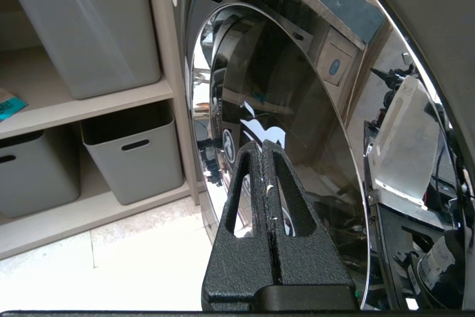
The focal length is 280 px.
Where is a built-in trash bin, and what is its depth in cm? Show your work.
Position in the image: (135, 162)
Edge pixels: (96, 164), (177, 144)
Size in pixels = sqrt((177 - 96)^2 + (164 - 144)^2) = 83 px
Real size ≈ 23.7 cm
Depth = focal length * real size / size in pixels = 280 * 23.7 / 83 = 80.0 cm
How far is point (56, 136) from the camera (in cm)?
88.3
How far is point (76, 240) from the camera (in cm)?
93.0
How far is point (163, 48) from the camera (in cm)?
67.9
